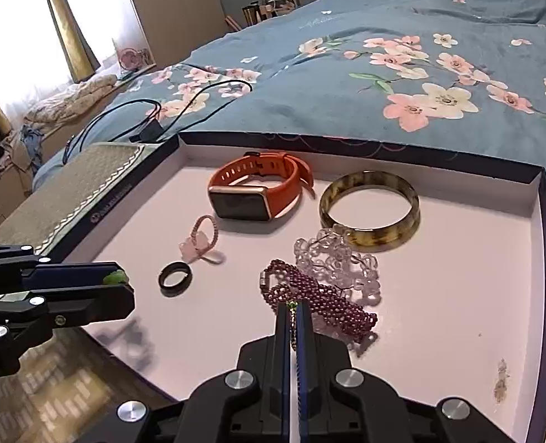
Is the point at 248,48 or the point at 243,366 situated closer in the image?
the point at 243,366

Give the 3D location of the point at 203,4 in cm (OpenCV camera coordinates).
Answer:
(-58.7, -178.2, 235.9)

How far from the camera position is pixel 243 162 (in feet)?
0.860

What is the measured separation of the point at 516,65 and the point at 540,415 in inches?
30.50

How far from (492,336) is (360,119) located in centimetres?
34.5

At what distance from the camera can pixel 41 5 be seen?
1.653 m

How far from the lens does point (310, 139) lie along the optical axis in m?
0.239

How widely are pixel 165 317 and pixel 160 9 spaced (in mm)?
2613

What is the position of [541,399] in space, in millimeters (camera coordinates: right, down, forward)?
(98, 65, 83)

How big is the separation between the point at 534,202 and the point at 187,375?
0.222m

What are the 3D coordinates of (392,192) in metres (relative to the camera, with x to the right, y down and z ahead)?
(0.079, -0.020, 0.216)

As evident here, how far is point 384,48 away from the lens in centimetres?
57.4

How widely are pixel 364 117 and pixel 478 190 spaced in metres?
0.260

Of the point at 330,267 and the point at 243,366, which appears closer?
the point at 243,366

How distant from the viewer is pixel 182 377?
0.512 ft

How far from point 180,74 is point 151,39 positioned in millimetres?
1538

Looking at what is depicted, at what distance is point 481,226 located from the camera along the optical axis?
0.576 ft

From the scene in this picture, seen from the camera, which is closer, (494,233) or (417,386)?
(417,386)

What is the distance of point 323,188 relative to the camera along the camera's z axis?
237 mm

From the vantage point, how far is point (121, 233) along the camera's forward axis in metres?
0.263

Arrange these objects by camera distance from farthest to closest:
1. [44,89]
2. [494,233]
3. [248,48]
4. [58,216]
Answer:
[44,89] → [248,48] → [58,216] → [494,233]

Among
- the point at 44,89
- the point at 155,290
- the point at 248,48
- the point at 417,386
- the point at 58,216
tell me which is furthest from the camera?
the point at 44,89

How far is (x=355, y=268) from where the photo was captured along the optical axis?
0.546 ft
